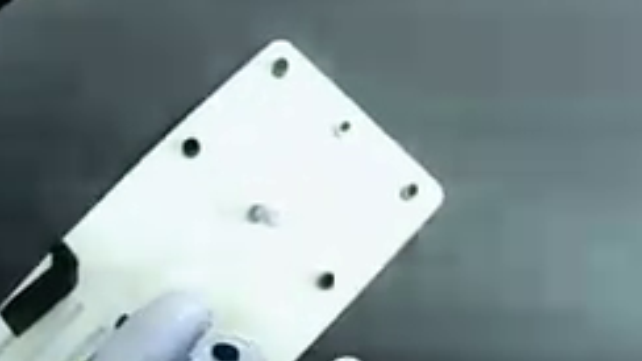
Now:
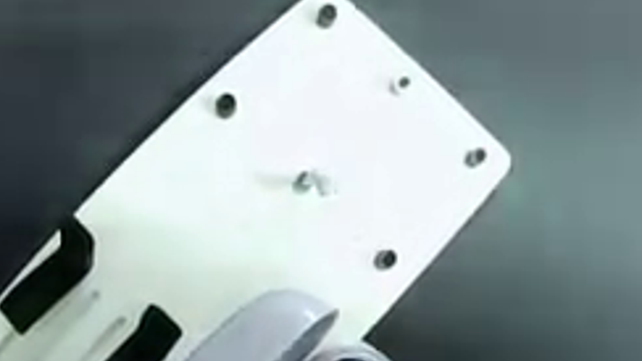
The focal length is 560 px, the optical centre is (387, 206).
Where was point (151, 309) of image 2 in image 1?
[123, 319]
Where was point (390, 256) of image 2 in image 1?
[329, 278]
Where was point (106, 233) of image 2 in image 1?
[89, 255]
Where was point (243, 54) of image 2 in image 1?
[206, 103]
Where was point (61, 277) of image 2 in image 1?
[52, 291]
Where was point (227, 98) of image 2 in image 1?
[192, 142]
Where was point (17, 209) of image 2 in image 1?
[13, 232]
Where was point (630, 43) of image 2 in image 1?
[569, 81]
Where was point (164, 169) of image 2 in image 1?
[139, 202]
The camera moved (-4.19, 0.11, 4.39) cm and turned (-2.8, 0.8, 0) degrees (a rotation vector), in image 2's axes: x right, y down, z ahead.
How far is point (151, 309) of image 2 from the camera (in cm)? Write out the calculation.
Same point in image 1: (123, 319)
Lens distortion: too large to triangulate
Depth by eye ≈ 23.9 cm
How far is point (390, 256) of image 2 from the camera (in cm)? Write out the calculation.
Same point in image 1: (329, 278)
Lens distortion: small
Without the rotation = (329, 278) rotated by (2.8, -0.8, 0) degrees = (321, 250)
Shift in x = 321 - 390 = -69 px
Pixels from centre = 321 - 387 = -66 px
Depth = (focal length · move right - pixels from centre · move ahead) / shift = (560 · (-4.19) - (-66) · 4.39) / (-69) = (-2346.4 - (-289.74)) / (-69) = -2056.66 / (-69) = 29.8 cm
